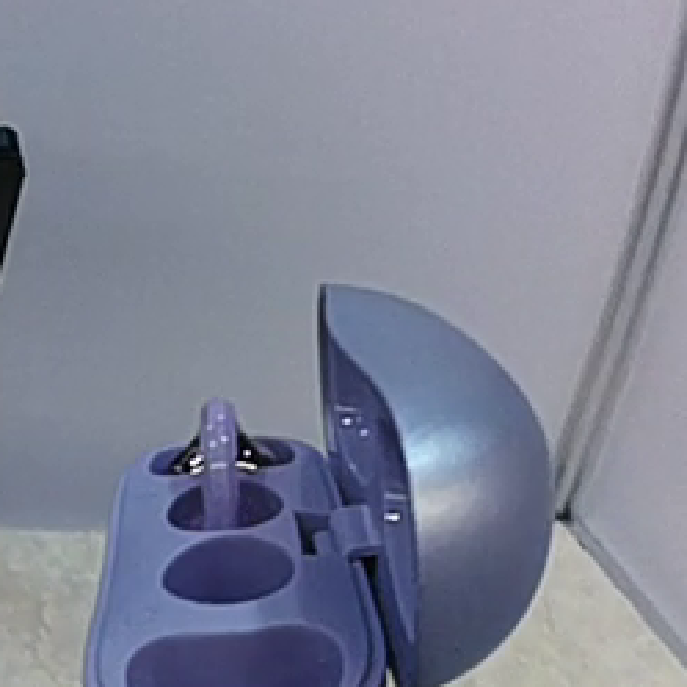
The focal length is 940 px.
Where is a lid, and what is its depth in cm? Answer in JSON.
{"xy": [434, 431], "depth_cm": 9.0}
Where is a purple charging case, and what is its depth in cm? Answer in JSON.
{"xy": [282, 580], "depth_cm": 9.1}
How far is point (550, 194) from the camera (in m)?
0.767
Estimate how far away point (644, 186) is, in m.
0.782
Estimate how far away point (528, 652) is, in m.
0.644
